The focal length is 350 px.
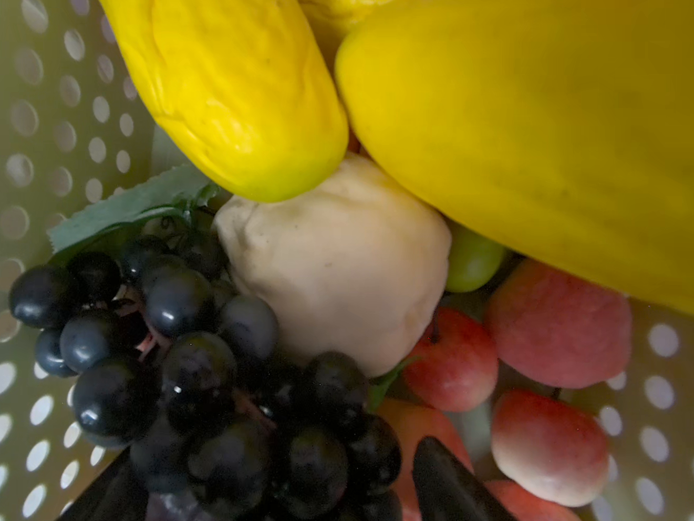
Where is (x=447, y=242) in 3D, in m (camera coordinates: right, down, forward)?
(0.028, -0.005, 0.111)

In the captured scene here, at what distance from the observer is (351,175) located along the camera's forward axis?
3.96 inches

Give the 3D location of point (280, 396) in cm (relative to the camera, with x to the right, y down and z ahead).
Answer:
(-1.8, 3.2, 8.9)

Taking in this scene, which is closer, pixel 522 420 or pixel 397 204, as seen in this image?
pixel 397 204

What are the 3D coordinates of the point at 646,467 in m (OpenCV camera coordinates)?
(0.089, 0.059, 0.129)

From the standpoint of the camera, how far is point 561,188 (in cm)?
7.0

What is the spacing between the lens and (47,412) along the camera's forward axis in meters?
0.108

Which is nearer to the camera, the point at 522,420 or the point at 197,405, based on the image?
the point at 197,405

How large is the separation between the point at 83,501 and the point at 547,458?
0.137 metres

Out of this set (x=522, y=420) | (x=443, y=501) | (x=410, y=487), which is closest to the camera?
(x=443, y=501)

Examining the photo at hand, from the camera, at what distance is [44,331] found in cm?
9.5

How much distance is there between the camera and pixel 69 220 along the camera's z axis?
10.4cm

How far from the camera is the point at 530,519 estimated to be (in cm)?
13.3

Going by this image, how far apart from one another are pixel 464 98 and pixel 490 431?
12.2 centimetres

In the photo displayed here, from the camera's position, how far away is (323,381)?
8.8 centimetres

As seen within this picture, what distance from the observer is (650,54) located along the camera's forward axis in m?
0.060

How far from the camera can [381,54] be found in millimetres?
83

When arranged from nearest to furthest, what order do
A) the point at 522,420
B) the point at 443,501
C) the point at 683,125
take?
the point at 683,125
the point at 443,501
the point at 522,420

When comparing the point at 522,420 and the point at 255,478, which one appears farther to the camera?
the point at 522,420

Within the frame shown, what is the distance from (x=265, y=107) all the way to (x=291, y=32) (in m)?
0.020

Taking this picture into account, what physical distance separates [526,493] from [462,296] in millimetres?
67

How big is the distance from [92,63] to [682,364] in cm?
21.0

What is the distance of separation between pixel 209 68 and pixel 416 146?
4.8 cm
